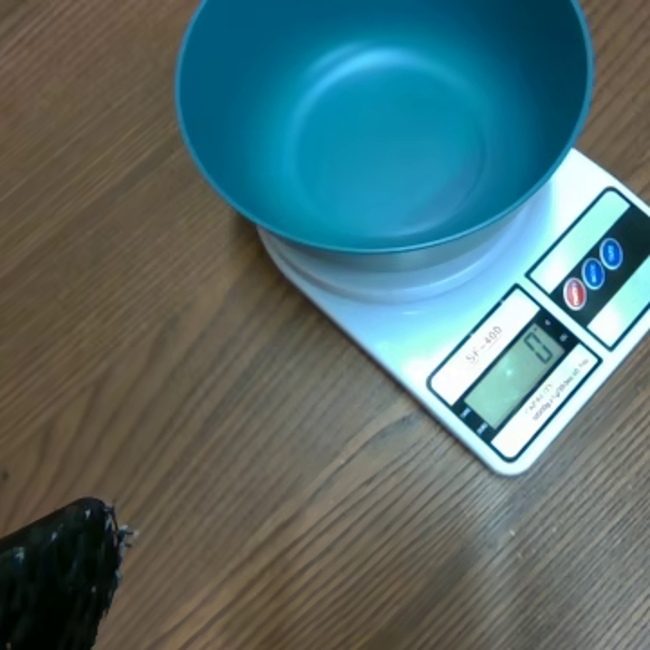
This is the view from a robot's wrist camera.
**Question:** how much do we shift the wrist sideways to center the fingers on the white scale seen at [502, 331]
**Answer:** 4.8 centimetres to the right.

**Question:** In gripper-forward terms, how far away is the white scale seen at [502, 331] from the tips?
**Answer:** 18.1 centimetres.

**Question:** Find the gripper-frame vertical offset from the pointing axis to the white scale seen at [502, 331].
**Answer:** 5.3 centimetres down.

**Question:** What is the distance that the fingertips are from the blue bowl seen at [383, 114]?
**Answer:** 24.7 centimetres.

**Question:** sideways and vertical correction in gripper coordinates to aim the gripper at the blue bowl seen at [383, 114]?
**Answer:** 1.0 centimetres to the left and 3.8 centimetres up.

